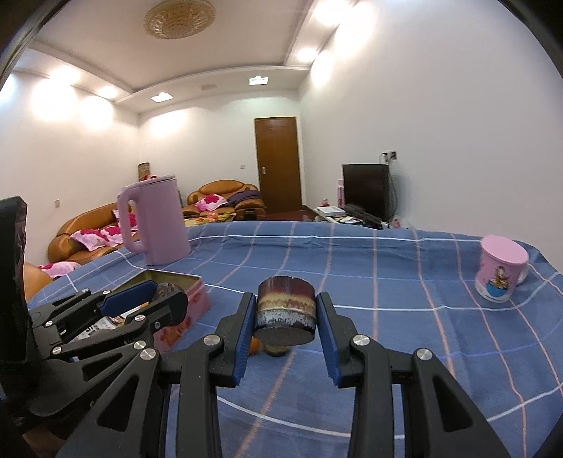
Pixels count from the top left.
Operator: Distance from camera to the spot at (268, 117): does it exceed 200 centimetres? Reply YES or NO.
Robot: YES
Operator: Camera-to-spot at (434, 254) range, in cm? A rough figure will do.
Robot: 34 centimetres
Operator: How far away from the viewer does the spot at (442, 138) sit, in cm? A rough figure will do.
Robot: 91 centimetres
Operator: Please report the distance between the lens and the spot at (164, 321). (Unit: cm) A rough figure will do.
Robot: 12 centimetres
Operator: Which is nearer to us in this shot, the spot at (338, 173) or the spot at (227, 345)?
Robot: The spot at (227, 345)
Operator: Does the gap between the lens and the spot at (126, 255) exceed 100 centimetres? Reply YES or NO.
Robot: NO
